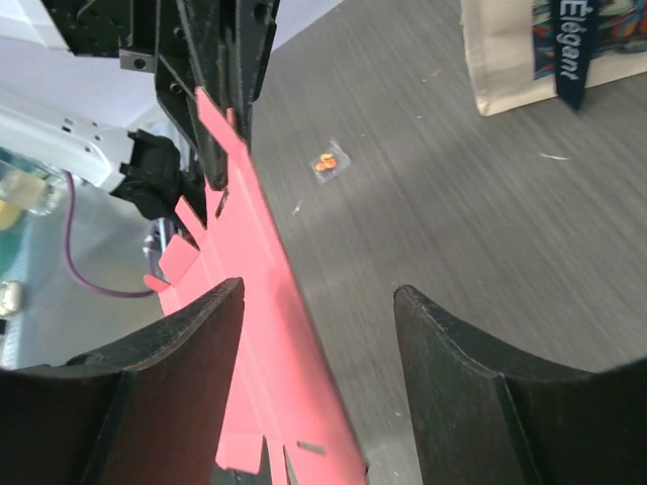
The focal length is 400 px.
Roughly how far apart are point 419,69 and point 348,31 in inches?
6.12

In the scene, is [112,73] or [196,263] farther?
[112,73]

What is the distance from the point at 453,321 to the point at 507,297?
0.964 feet

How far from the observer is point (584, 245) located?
34.8 cm

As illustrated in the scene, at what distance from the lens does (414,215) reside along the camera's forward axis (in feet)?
1.423

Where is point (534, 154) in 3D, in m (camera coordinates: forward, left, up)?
(0.398, -0.212, 0.089)

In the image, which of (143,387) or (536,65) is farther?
(536,65)

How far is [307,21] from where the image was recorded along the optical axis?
64.7 cm

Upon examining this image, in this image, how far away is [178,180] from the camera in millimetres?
500

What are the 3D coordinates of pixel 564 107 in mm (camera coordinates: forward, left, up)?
(401, -245, 138)

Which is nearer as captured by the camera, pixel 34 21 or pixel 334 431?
pixel 334 431

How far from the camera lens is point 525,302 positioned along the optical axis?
1.160ft

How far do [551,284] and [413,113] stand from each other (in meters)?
0.254

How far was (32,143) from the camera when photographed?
39.3cm

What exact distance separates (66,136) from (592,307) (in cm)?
52.4

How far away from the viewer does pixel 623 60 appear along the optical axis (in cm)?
37.6

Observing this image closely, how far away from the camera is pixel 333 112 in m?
0.546

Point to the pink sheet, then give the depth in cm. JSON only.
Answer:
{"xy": [263, 344], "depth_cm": 18.9}
